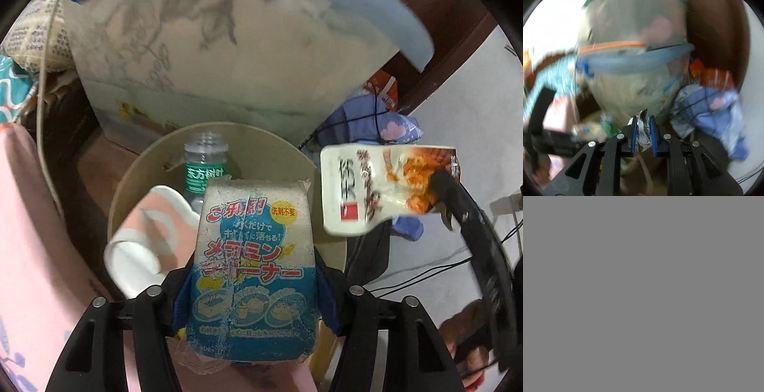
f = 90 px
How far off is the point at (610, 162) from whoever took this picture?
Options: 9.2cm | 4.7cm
4.7cm

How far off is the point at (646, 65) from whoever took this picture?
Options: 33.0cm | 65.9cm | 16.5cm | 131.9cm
16.5cm

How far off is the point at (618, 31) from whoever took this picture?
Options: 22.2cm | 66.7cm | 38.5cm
22.2cm

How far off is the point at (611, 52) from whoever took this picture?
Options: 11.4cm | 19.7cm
19.7cm

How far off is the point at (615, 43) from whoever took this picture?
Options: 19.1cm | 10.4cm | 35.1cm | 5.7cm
19.1cm

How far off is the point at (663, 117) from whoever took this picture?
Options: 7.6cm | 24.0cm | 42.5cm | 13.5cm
42.5cm

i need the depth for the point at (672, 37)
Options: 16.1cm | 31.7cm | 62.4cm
31.7cm

